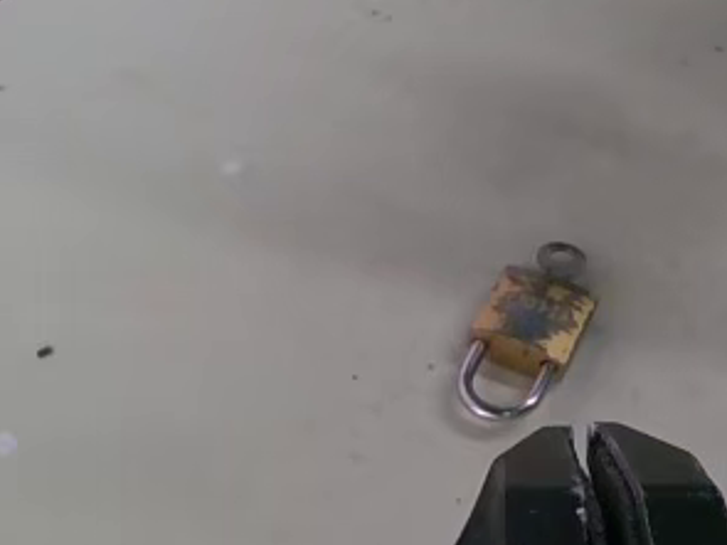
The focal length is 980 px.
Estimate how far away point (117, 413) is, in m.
0.20
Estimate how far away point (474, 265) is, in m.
0.23
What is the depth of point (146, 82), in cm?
26.6
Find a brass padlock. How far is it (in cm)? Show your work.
Location: (531, 324)
Edge pixels: (484, 306), (571, 358)
Size in the image = sqrt((571 - 484)^2 + (358 - 306)^2) = 101 px
Real size: about 2.3 cm
Distance = focal length * real size / size in the image = 980 * 2.3 / 101 = 22.3 cm
